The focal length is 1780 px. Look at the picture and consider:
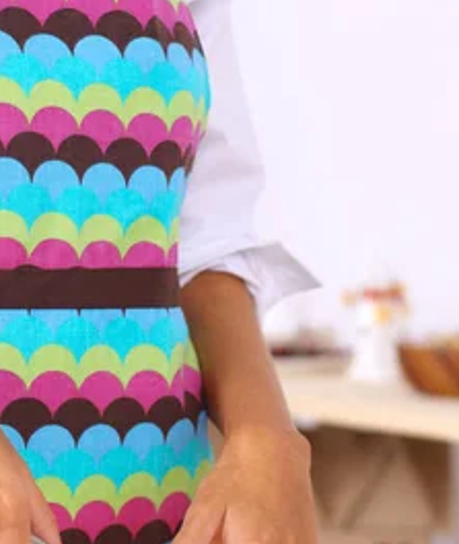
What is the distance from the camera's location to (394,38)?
340 cm

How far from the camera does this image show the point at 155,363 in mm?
1286

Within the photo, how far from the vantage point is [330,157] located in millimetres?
3533

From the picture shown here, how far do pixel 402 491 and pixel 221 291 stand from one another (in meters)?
1.70

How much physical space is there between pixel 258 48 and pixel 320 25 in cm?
18

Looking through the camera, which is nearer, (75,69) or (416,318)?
(75,69)

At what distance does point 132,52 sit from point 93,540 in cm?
35

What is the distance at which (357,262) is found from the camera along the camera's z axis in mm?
3490

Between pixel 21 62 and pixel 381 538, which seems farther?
pixel 381 538

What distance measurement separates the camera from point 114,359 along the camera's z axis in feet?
4.15

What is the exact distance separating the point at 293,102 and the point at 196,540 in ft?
8.27

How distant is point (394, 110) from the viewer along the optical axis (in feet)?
11.2

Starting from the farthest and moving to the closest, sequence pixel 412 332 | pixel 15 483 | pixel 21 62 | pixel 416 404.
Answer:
pixel 412 332 → pixel 416 404 → pixel 21 62 → pixel 15 483

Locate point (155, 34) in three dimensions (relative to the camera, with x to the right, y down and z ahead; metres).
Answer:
(-0.05, -0.17, 1.29)

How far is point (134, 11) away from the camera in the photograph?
50.5 inches

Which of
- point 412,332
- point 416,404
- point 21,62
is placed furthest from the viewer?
point 412,332

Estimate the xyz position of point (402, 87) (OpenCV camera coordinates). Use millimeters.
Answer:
(327, -347, 3387)

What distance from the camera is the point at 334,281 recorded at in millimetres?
3540

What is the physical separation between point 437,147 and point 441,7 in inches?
10.0

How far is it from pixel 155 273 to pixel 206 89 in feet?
0.50

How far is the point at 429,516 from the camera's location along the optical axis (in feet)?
9.99

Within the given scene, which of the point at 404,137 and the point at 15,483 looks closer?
the point at 15,483

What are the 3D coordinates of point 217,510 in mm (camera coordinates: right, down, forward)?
(-8, 157, 1168)
